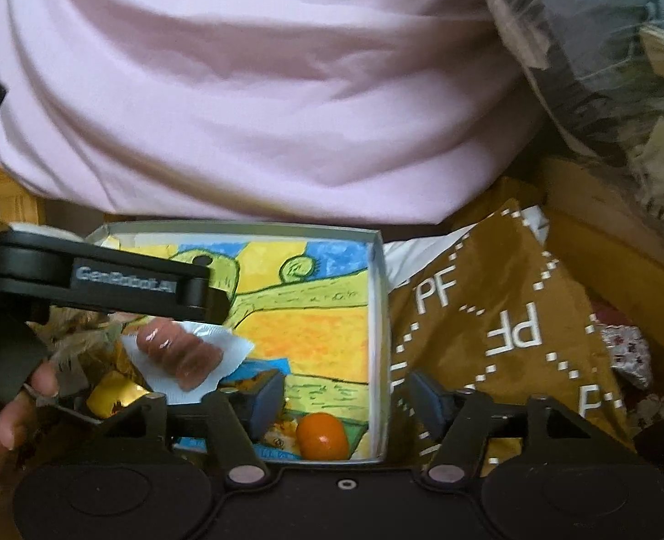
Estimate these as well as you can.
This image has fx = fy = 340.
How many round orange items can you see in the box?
There is one round orange item in the box.

Which one is closer to the lens, the point at (460, 354) or the point at (386, 241), in this image?
the point at (460, 354)

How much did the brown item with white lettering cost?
I can't tell its price from what I can see.

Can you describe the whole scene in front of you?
An open box with a colourful, painted-looking interior holds several small items, including some in wrappers. To its right lies brown material with white letters and dashes, and pale pink fabric fills the area behind. Black gripper parts are in the foreground, and some fingers show at the left edge.

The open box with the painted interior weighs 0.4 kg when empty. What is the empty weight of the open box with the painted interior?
0.4 kg.

Who is nearer to the camera, the point at (505, 487) or the point at (568, 101)?
the point at (505, 487)

Is the brown printed bag at (503, 326) at less than 7.1 cm from the camera? Return a boolean.
false

